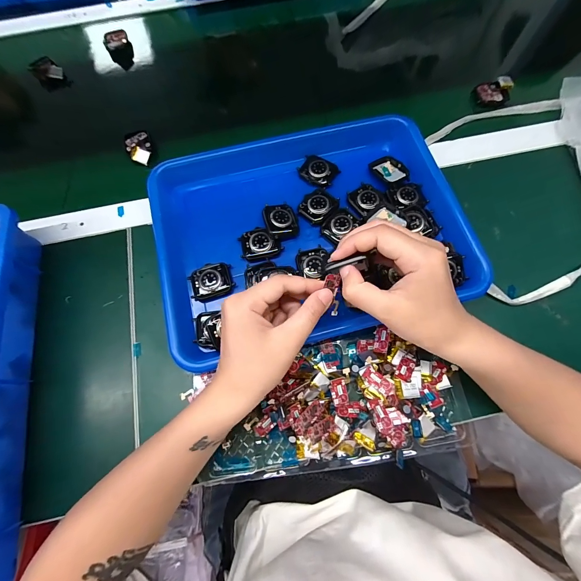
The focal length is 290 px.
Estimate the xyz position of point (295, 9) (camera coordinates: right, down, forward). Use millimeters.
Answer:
(9, -522, 547)

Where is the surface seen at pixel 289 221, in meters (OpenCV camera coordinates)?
(-0.001, -0.077, 0.328)

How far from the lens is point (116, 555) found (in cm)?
22.0

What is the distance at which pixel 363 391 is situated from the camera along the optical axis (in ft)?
0.93

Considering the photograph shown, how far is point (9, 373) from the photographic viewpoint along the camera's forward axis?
11.02 inches

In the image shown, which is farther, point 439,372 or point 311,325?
point 439,372

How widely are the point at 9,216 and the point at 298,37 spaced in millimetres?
945

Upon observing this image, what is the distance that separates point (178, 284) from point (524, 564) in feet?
1.18

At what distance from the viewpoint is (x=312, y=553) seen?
0.865 feet

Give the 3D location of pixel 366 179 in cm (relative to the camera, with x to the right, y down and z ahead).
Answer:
(9.1, -13.3, 35.3)

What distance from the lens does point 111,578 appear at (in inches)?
8.76

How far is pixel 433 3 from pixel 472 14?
3.66 inches

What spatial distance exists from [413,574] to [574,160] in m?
0.49

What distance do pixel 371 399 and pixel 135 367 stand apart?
0.25 meters

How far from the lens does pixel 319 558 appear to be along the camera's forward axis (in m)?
0.25

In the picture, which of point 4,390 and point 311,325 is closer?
point 311,325

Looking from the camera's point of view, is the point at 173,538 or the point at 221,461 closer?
the point at 221,461

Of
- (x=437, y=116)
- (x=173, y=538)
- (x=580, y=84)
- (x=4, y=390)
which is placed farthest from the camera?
(x=437, y=116)

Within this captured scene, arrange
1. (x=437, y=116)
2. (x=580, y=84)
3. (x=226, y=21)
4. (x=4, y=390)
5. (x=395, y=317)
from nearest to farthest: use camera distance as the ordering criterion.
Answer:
(x=395, y=317)
(x=4, y=390)
(x=580, y=84)
(x=226, y=21)
(x=437, y=116)

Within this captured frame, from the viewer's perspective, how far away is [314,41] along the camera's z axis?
853 millimetres

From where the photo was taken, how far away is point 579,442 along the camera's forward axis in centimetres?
24.2

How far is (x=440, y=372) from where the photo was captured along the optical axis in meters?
0.29

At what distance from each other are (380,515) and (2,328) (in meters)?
0.40
